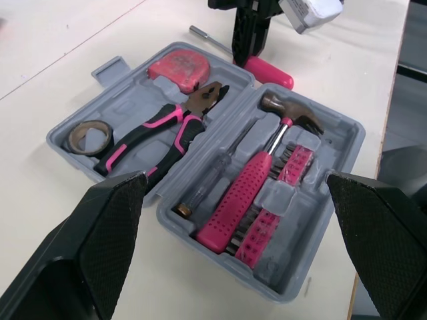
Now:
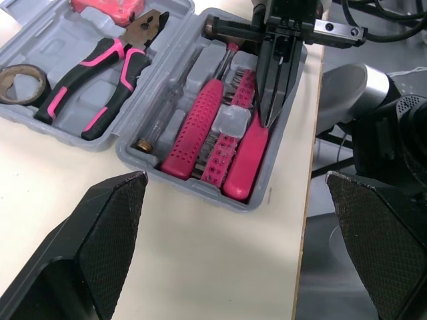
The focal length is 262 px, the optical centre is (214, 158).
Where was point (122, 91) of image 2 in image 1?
[174, 153]
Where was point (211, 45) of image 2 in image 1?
[265, 117]
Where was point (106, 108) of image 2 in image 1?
[156, 168]
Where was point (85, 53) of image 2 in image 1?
[149, 115]
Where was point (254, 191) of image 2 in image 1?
[290, 281]
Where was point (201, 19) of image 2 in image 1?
[259, 93]
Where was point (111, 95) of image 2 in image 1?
[163, 156]
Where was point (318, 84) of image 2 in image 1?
[376, 167]
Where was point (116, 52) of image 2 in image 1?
[175, 117]
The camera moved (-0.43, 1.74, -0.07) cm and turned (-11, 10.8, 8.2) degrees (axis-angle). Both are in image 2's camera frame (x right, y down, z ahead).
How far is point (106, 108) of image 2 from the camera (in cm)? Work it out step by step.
Same point in image 1: (156, 168)
Lens distortion: small
Corrected for the turn = (156, 168) rotated by (11, -10.8, -8.2) degrees = (99, 129)
Parallax in y = 129 - 108 = 21 px
Pixels from centre = 129 - 158 = -29 px
Depth = (focal length · move down - pixels from centre · move ahead) / parallax = (262 · 1.74 - (-29) · (-0.07)) / 21 = (455.88 - 2.03) / 21 = 453.85 / 21 = 21.6 cm
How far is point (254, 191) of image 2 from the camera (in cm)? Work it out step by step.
Same point in image 1: (290, 281)
Lens distortion: small
Corrected for the turn = (290, 281) rotated by (11, -10.8, -8.2) degrees = (247, 213)
Parallax in y = 213 - 191 = 22 px
Pixels from centre = 213 - 158 = 55 px
Depth = (focal length · move down - pixels from centre · move ahead) / parallax = (262 · 1.74 - 55 · (-0.07)) / 22 = (455.88 - (-3.85)) / 22 = 459.73 / 22 = 20.9 cm
